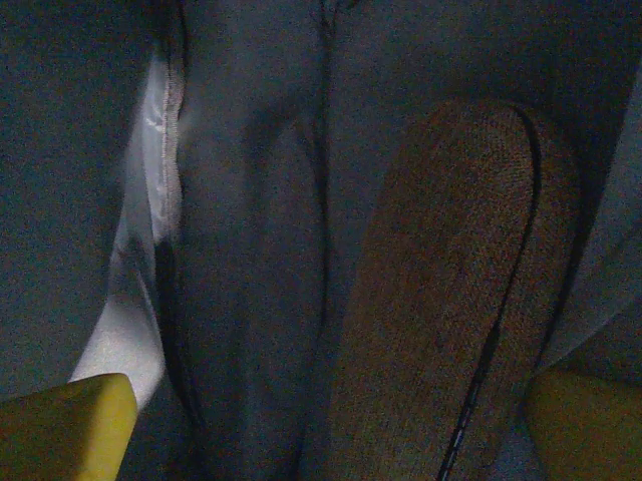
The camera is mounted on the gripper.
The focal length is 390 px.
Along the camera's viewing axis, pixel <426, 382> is 0.09m out.
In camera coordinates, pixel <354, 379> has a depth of 0.10m.
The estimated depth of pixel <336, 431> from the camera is 0.11m.
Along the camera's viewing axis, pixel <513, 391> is 0.08m out.
